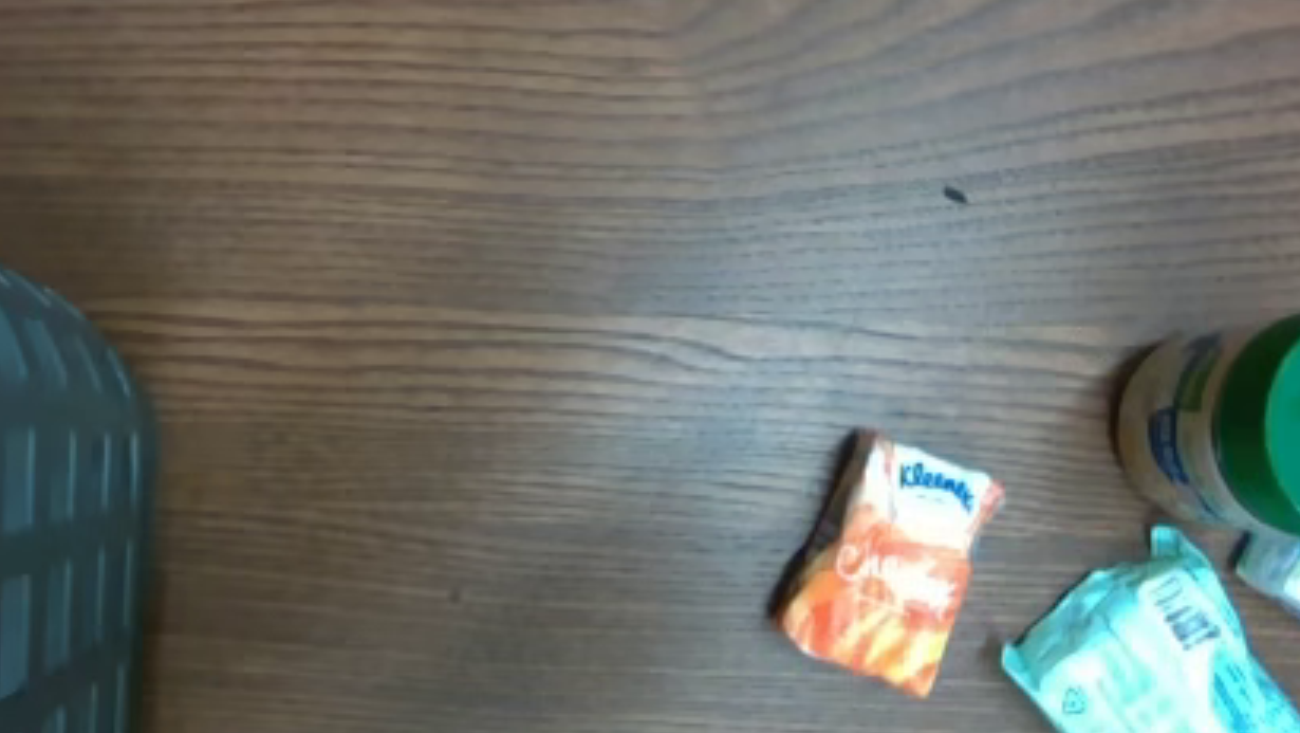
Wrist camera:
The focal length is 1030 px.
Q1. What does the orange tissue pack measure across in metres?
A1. 0.051m

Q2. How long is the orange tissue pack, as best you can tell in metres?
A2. 0.074m

